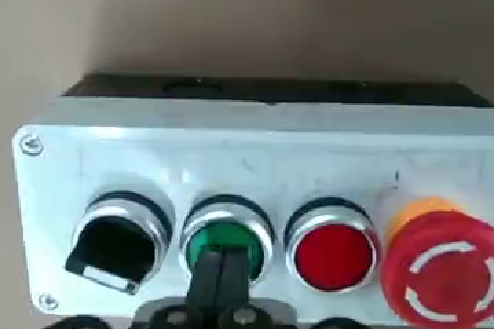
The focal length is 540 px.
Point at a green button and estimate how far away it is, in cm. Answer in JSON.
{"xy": [223, 234], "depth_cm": 16.2}
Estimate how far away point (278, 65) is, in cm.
22.6
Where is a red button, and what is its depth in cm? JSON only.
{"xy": [450, 264], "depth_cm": 15.1}
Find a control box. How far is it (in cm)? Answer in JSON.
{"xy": [380, 203], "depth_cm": 16.8}
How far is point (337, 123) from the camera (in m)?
0.175
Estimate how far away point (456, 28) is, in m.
0.221
